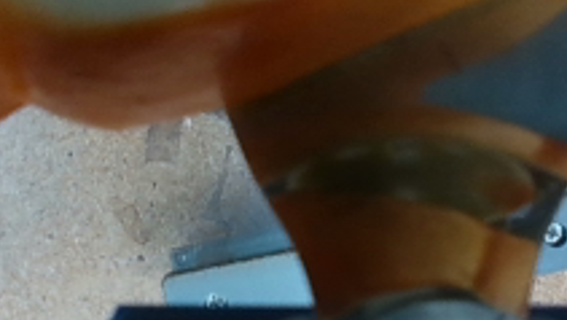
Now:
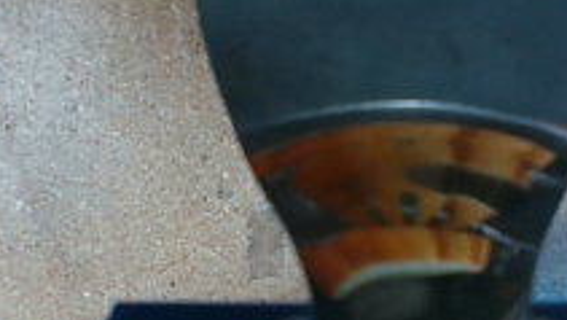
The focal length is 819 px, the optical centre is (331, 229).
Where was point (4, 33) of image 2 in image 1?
out of view
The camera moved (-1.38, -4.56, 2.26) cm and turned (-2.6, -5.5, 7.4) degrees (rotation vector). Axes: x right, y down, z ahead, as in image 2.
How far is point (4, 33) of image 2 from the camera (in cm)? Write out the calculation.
In image 1: out of view, so can't triangulate
Depth ≈ 23.3 cm
